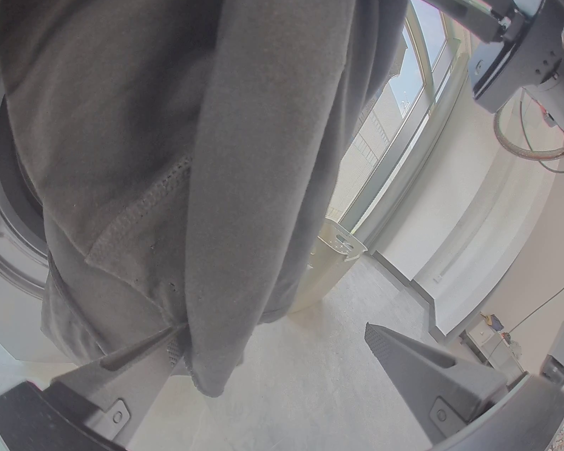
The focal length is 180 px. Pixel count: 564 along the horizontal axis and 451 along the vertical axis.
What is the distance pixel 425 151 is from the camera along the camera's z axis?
5.310 ft

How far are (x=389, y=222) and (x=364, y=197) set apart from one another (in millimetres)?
521

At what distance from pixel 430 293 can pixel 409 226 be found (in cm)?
93.1

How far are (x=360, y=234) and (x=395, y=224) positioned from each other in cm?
48.7

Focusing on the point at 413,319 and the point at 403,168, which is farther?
the point at 403,168

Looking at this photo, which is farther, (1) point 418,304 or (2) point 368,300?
(1) point 418,304

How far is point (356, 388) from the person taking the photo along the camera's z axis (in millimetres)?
513

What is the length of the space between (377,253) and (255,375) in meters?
2.183

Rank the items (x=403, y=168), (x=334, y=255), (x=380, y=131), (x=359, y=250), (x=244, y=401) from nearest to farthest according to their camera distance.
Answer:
(x=244, y=401), (x=334, y=255), (x=359, y=250), (x=380, y=131), (x=403, y=168)

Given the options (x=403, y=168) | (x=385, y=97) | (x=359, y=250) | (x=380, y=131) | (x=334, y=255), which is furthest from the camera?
(x=403, y=168)

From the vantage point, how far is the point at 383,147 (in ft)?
5.325

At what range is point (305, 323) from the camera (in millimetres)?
711

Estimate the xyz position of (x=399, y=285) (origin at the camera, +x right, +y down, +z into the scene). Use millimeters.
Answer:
(1359, 671, 1853)

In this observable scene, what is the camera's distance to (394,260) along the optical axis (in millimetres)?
2057

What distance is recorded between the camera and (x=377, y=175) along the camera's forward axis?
5.859 ft

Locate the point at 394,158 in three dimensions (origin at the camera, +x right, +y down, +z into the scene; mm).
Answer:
(1161, -707, 1691)

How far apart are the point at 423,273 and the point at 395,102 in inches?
76.95

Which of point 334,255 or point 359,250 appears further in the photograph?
point 359,250

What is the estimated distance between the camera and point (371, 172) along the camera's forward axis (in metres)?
1.782

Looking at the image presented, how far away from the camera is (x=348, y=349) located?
0.683 meters

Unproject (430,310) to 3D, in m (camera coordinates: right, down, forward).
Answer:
(1.703, 0.943, 1.619)

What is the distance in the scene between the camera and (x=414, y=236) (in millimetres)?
1901

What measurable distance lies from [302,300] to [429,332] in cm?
145.7
